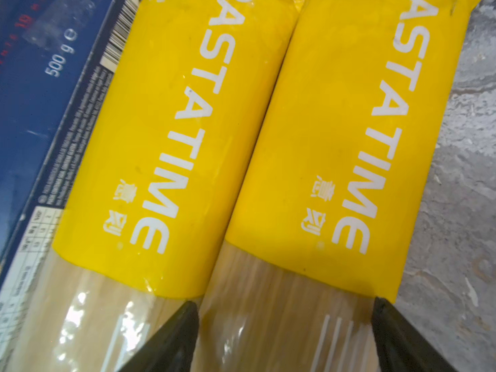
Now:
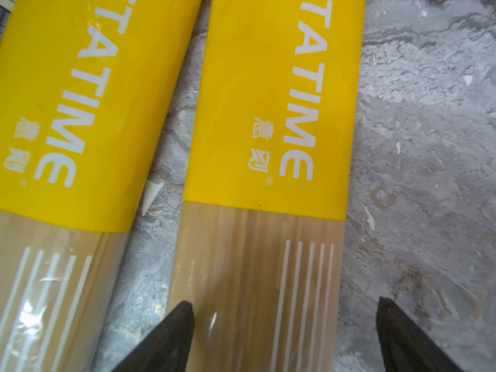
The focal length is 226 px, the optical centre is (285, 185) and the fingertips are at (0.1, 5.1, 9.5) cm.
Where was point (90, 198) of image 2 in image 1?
[179, 264]
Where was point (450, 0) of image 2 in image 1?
out of view
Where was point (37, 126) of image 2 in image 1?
[134, 189]
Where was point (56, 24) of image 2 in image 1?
[155, 85]
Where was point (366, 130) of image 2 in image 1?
[465, 189]
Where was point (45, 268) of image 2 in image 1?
[133, 338]
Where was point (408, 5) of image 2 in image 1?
out of view
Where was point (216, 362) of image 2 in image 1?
out of view
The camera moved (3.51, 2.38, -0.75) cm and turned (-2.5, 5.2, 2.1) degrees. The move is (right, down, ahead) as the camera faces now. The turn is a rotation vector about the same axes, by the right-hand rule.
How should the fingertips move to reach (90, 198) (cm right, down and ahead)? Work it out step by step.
Match in image 1: (179, 264)
Lens distortion: small
Without the rotation = (179, 264) rotated by (2.5, -5.2, -2.1) degrees = (158, 261)
Disparity in x = 158 - 90 = 68 px
Pixels from centre = 158 - 285 = -127 px
Depth = (focal length · move right - pixels from centre · move ahead) / disparity = (226 · 3.51 - (-127) · (-0.75)) / 68 = (793.26 - 95.25) / 68 = 698.01 / 68 = 10.3 cm
Right of the camera = (x - centre x) · depth / focal length = (90 - 285) · 10.3 / 226 = -8.9 cm
Down from the camera = (y - centre y) · depth / focal length = (198 - 185) · 10.3 / 226 = 0.6 cm
From the fingertips = (right, down, depth) - fingertips = (-8.9, 0.6, 10.3) - (0.1, 5.1, 9.5) = (-9.0, -4.5, 0.8) cm
Between the fingers? no
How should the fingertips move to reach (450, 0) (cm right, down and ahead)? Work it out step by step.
Match in image 1: out of view, so can't triangulate
Estimated depth ≈ 14.2 cm
Right of the camera ≈ 10.4 cm
Down from the camera ≈ -10.9 cm
From the fingertips = (right, down, depth) - fingertips = (10.4, -10.9, 14.2) - (0.1, 5.1, 9.5) = (10.3, -16.0, 4.7) cm
Between the fingers? no
